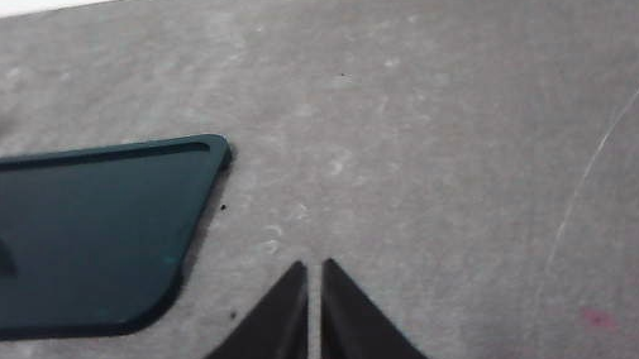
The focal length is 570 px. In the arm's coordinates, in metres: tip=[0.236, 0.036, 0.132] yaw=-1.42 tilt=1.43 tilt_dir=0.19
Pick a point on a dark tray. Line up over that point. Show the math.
Dark tray: at (48, 239)
Going straight down, the gripper lands: below the picture
Offset right in the picture ≈ -0.189 m
Offset up in the picture ≈ 0.179 m
Picture right, in the arm's axes = (cos(yaw), sin(yaw)) = (cos(-1.42), sin(-1.42)) = (0.150, -0.989)
Picture up, in the arm's axes = (-sin(yaw), cos(yaw)) = (0.989, 0.150)
Move = offset right × picture right + offset up × picture up = -0.189 × (0.150, -0.989) + 0.179 × (0.989, 0.150) = (0.149, 0.214) m
New position = tip + move = (0.236, 0.036) + (0.149, 0.214) = (0.385, 0.250) m
Length of the move = √(0.149² + 0.214²) = 0.261 m
Lined up before moving (within 0.02 m)? 0.261 ≥ 0.02, so no
